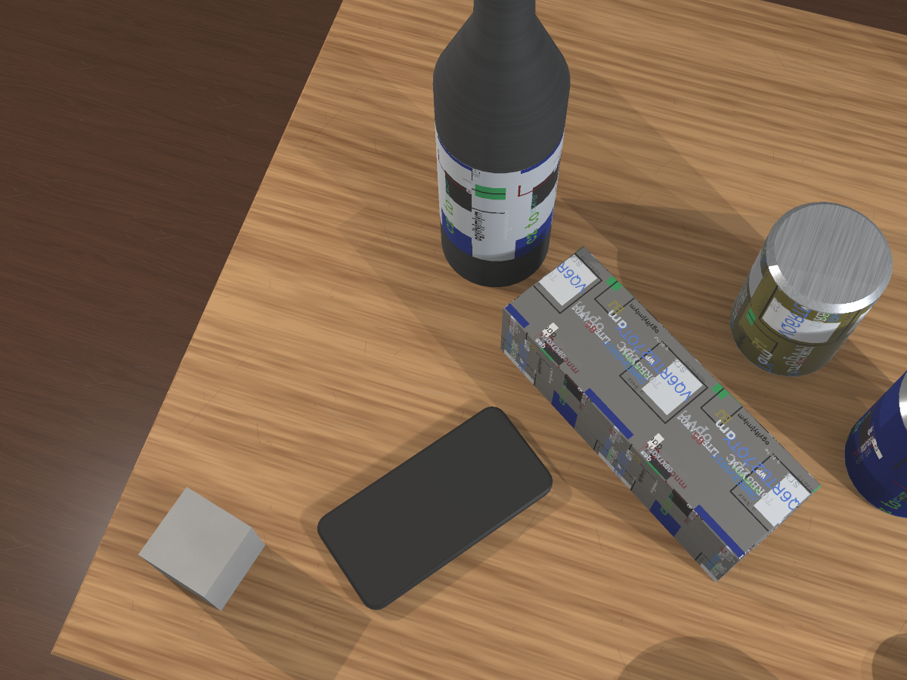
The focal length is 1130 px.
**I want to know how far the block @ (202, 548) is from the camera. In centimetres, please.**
66.6 cm.

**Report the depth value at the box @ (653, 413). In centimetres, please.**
67.4 cm.

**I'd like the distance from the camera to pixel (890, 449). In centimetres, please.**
65.4 cm.

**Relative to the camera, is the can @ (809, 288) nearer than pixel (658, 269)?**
Yes.

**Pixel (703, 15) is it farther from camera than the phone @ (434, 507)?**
Yes.

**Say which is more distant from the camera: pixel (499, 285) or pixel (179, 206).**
Pixel (179, 206).

